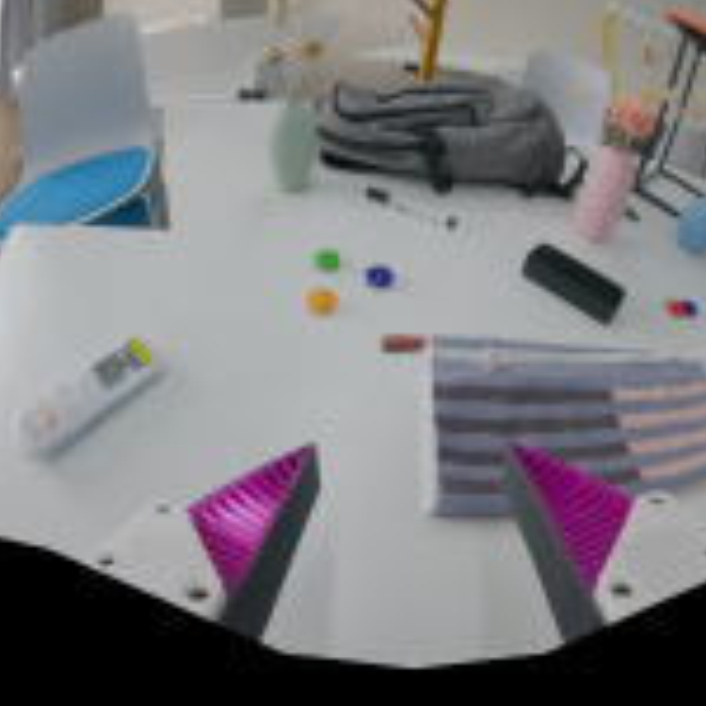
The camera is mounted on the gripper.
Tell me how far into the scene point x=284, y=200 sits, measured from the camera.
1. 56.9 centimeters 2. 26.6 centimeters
1
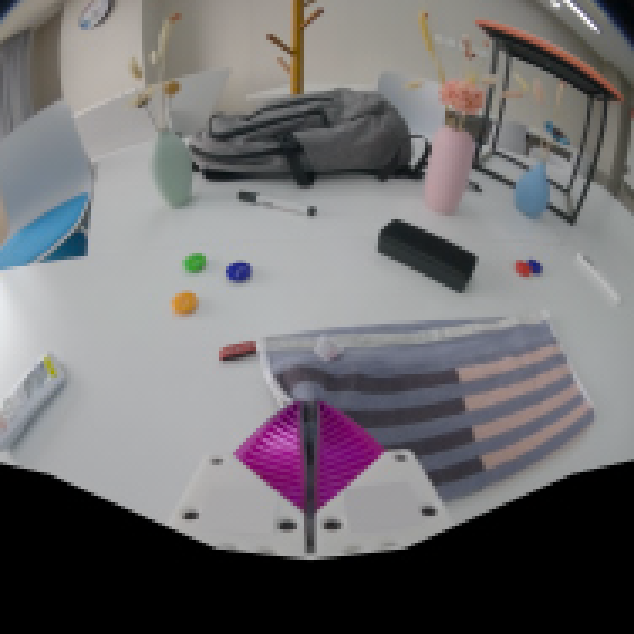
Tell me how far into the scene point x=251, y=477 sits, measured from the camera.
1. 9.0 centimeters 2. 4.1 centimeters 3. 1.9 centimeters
1
